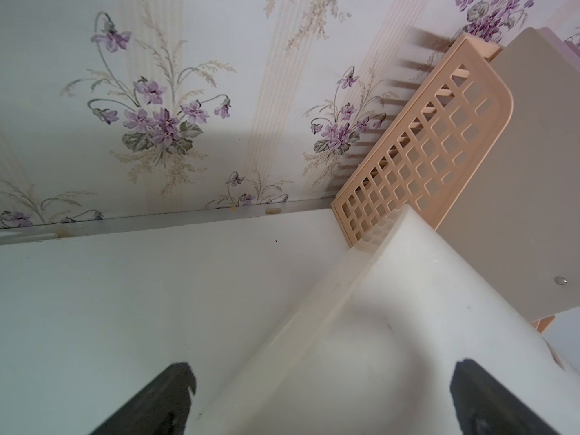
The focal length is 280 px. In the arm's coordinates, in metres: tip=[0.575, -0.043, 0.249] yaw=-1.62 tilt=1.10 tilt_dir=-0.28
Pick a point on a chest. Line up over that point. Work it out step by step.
Chest: at (403, 315)
Spot straight below the gripper: (228, 400)
Error right in the image ≈ 0.038 m
Error up in the image ≈ 0.023 m
Image right, in the arm's axes = (cos(yaw), sin(yaw)) = (cos(-1.62), sin(-1.62)) = (-0.049, -0.999)
Image up, in the arm's axes = (-sin(yaw), cos(yaw)) = (0.999, -0.049)
Move = error right × image right + error up × image up = 0.038 × (-0.049, -0.999) + 0.023 × (0.999, -0.049) = (0.021, -0.039) m
New position = tip + move = (0.575, -0.043) + (0.021, -0.039) = (0.596, -0.082) m
Length of the move = √(0.021² + (-0.039)²) = 0.044 m
Lined up before the move (within 0.02 m)? 0.044 ≥ 0.02, so no
